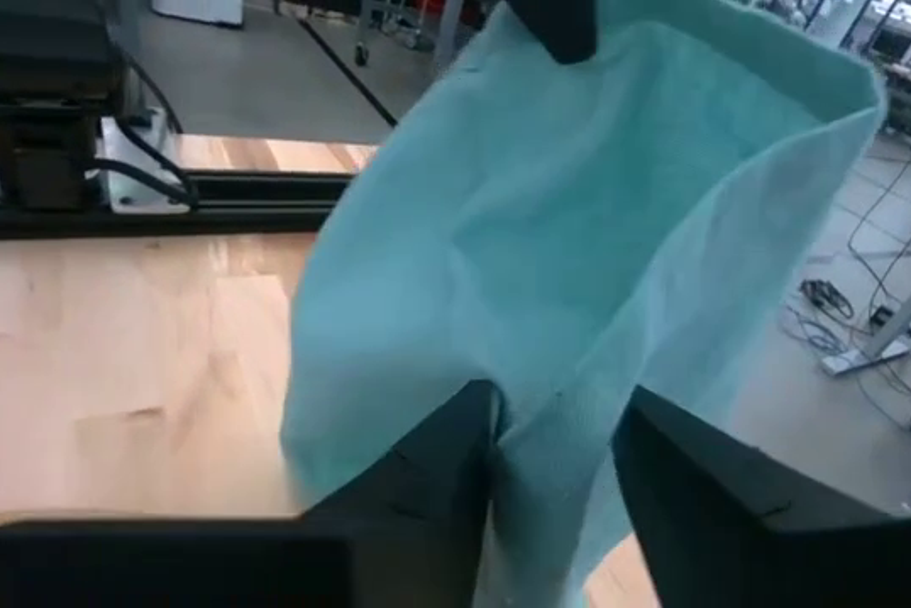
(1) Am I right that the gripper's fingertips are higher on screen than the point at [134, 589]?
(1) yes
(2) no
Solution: (1) yes
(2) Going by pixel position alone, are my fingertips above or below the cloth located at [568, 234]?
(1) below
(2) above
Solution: (1) below
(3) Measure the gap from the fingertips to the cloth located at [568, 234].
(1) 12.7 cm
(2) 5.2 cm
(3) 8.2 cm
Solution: (2) 5.2 cm
